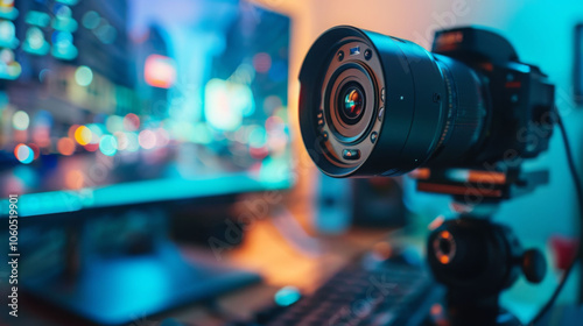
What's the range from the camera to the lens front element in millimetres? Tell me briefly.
The lens front element sits about 294 mm away.
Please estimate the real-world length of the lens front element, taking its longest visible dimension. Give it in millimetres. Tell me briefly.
23 mm or so.
